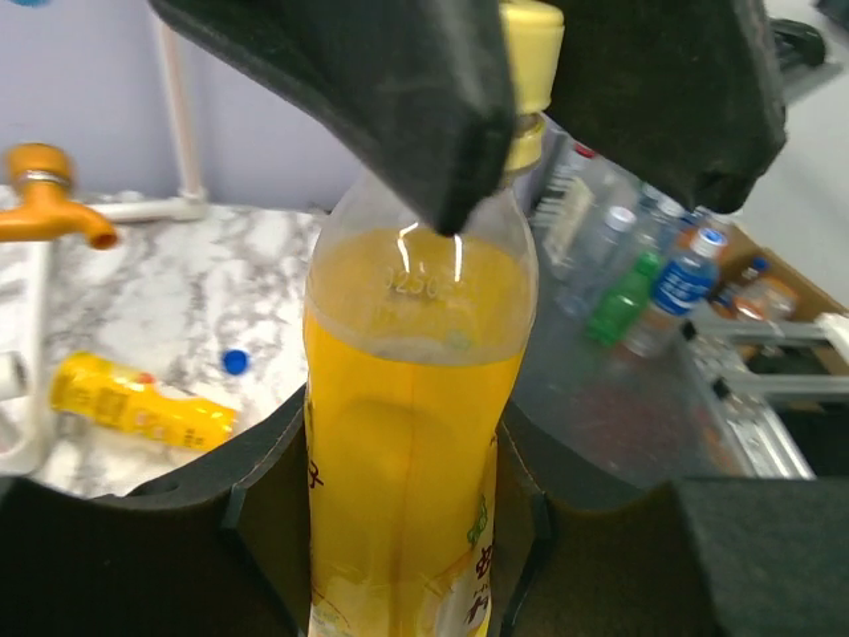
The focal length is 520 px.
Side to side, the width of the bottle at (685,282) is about 0.06 m.
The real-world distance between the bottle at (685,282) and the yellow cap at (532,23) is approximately 0.68 m.
